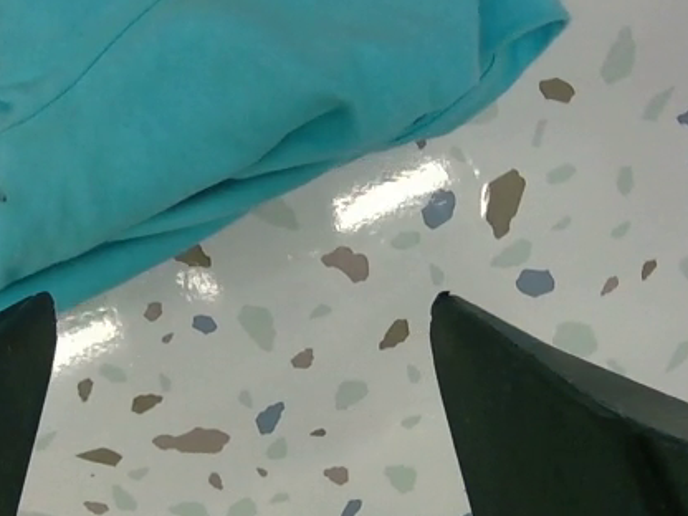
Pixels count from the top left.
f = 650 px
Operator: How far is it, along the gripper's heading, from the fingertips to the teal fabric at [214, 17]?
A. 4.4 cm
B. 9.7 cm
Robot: B
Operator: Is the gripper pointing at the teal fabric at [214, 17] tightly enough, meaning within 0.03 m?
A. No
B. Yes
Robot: B
